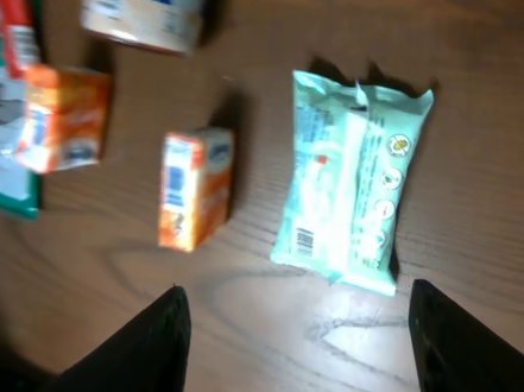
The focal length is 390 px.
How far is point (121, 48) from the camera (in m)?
0.287
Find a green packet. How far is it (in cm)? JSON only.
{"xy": [358, 124], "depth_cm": 21.7}
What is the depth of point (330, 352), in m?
0.282
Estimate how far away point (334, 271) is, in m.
0.250
